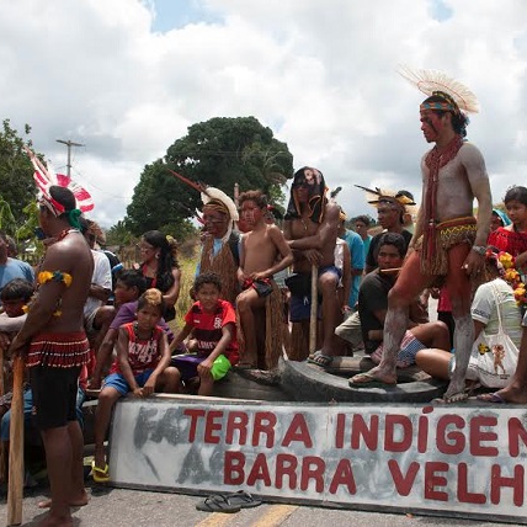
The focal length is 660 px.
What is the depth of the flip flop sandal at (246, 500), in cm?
421.1
